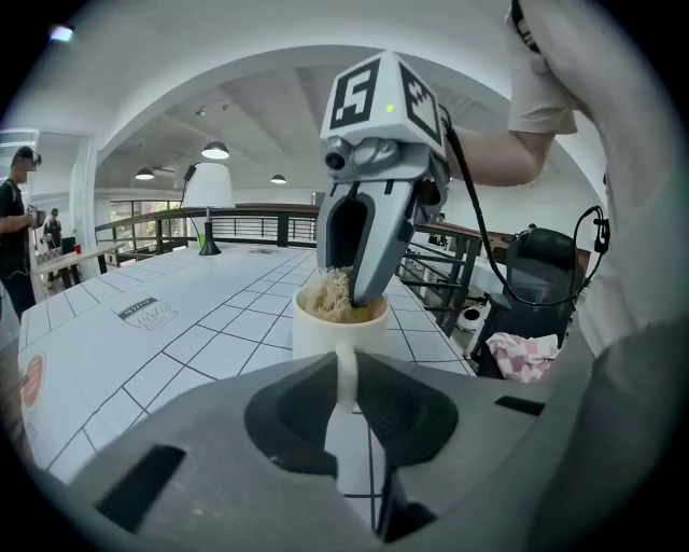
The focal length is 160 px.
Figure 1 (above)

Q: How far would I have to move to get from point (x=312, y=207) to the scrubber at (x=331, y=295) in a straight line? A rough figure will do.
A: 0.91 m.
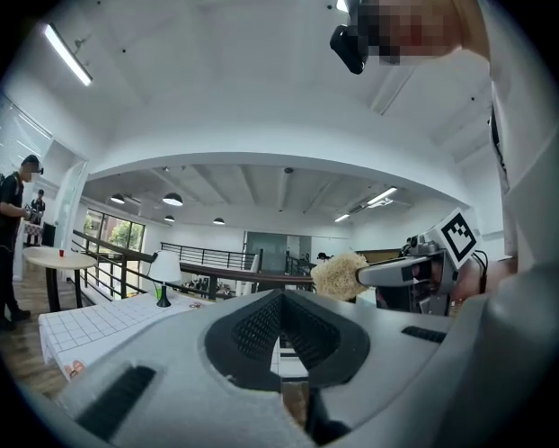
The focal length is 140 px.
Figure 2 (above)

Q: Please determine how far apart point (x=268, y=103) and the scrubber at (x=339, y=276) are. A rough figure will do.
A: 2.12 m.
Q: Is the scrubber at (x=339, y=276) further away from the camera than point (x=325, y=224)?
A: No.
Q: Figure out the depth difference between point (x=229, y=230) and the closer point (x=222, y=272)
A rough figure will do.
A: 4.86 m.
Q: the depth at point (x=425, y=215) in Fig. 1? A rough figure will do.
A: 0.16 m.
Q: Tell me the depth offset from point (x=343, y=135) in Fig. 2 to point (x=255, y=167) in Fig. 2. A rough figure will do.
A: 2.49 m.
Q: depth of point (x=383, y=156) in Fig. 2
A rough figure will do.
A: 1.41 m.
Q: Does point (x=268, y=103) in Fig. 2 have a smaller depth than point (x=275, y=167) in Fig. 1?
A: Yes.
